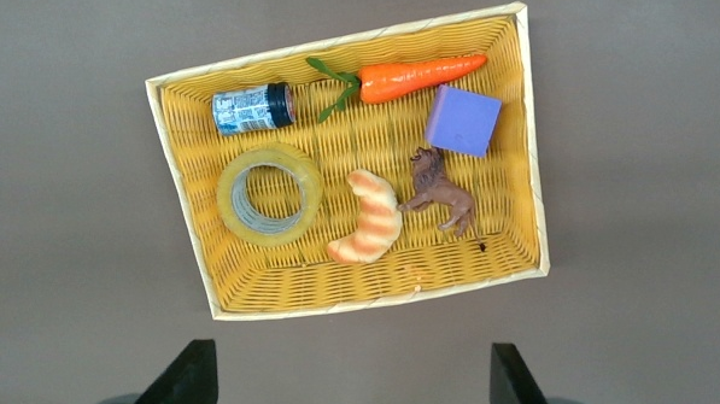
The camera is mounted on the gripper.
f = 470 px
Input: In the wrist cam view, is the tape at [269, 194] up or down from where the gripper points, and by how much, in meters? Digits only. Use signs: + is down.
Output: -0.002
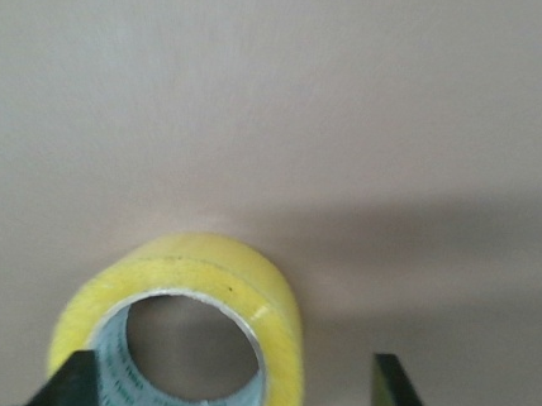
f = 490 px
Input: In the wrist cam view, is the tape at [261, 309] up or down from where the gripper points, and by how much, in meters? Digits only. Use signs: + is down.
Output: -0.008
